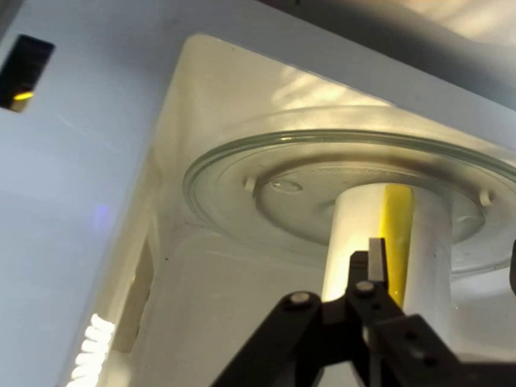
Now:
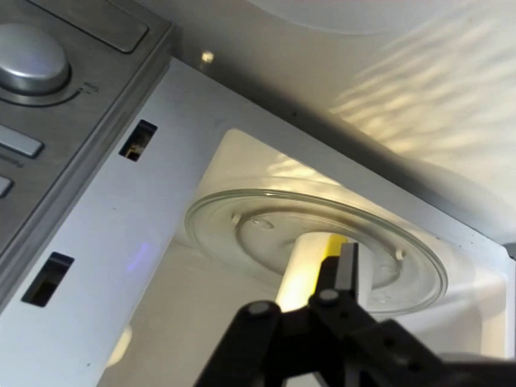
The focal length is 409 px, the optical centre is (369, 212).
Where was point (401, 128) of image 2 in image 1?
out of view
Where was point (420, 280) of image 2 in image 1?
[512, 227]
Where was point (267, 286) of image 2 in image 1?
[311, 260]
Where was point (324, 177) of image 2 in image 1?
[362, 96]
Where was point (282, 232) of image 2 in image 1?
[315, 193]
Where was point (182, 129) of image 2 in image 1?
[103, 44]
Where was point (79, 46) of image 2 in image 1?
out of view
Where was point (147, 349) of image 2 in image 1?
[185, 354]
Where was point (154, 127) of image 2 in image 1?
[48, 47]
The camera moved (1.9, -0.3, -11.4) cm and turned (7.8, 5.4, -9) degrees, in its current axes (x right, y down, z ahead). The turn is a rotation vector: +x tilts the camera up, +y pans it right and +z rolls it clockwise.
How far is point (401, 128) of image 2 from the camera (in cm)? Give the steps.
Match in image 1: out of view, so can't triangulate
Depth by eye ≈ 30.9 cm
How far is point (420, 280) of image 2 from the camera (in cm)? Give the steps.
Match in image 1: (512, 227)
Lens distortion: small
Corrected for the turn = (512, 227) rotated by (-7.8, -5.4, 9) degrees = (464, 301)
Disparity in x = 464 - 420 = 44 px
Pixels from centre = 464 - 369 = 95 px
Depth = (focal length · move right - pixels from centre · move ahead) / disparity = (409 · 1.9 - 95 · (-11.4)) / 44 = (777.1 - (-1083)) / 44 = 1860.1 / 44 = 42.3 cm
